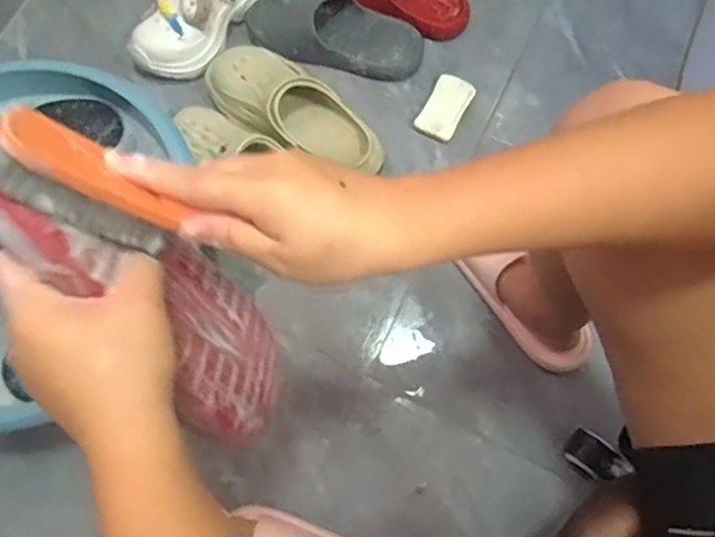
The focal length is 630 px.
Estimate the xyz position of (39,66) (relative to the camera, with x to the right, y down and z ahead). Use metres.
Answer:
(-0.420, -0.267, 0.808)

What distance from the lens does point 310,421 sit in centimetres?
83.9

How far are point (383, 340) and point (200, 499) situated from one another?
578 mm

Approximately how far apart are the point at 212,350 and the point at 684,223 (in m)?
0.276

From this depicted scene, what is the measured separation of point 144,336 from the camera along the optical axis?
0.307m

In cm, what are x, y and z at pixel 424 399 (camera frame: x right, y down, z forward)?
(8.9, 17.2, 85.3)

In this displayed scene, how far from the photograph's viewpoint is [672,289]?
1.426 feet

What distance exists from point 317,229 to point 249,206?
36 mm

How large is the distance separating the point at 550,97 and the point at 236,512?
0.740 meters

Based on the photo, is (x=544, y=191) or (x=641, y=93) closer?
(x=544, y=191)

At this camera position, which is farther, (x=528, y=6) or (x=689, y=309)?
(x=528, y=6)

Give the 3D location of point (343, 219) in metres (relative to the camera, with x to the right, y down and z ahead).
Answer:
(-0.008, -0.025, 0.321)

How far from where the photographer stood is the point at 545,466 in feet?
2.730

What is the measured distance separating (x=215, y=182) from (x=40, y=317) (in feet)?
0.342

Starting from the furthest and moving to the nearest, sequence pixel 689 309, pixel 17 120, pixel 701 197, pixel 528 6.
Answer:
pixel 528 6, pixel 689 309, pixel 701 197, pixel 17 120

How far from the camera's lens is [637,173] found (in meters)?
0.343

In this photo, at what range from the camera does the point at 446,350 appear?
87.0 centimetres

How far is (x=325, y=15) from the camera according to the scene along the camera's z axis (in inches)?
37.95

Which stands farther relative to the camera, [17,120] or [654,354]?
[654,354]

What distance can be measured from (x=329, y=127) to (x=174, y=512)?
701 millimetres

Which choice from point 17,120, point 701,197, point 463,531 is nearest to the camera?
point 17,120

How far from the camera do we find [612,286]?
0.469 metres

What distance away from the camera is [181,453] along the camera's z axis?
30.3 centimetres
